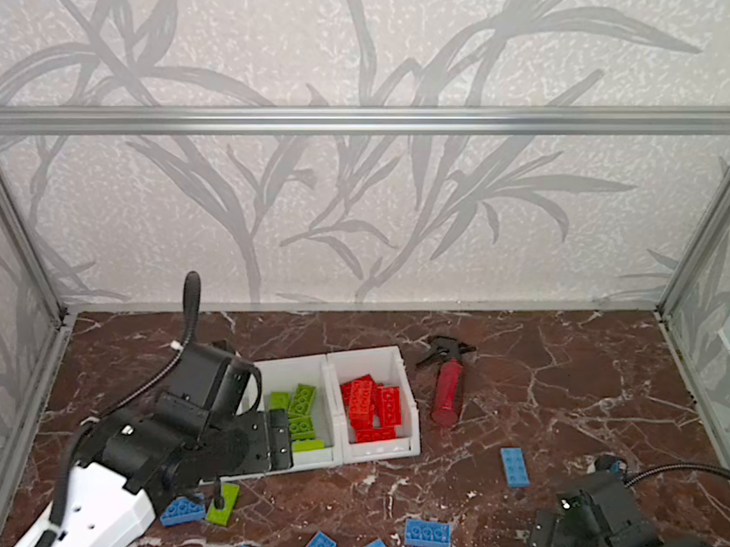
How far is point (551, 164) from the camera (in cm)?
104.6
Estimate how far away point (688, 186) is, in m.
1.08
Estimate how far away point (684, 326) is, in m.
1.24
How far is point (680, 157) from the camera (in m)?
1.04
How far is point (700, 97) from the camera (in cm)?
96.0
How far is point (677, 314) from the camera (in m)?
1.25
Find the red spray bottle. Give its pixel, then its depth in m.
(447, 408), 1.044 m
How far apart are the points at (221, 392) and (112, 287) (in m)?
0.75
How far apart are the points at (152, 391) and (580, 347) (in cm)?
86.1
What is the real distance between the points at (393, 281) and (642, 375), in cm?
47.5
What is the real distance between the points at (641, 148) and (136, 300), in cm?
93.2
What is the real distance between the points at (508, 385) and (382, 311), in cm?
27.6
